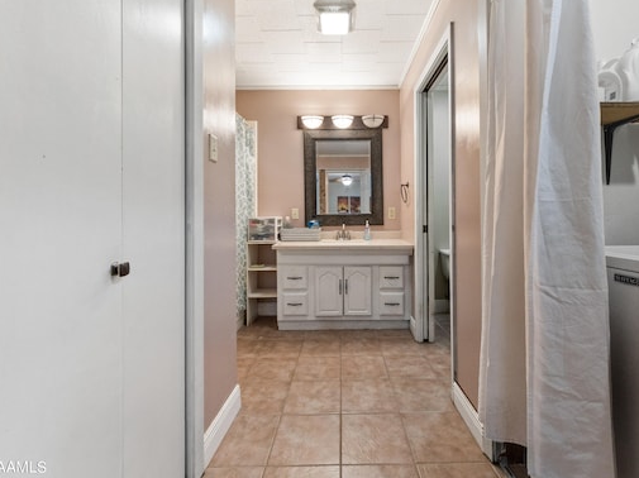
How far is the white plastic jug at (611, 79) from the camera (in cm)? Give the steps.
Edges: (610, 59), (615, 101)
True span ≈ 15.2 cm
Span in pixels = √((615 − 610)² + (101 − 59)²) = 42 px
Focal length ≈ 360 px
Depth = focal length × true span / span in pixels = 360 × 15.2 / 42 = 130.3 cm
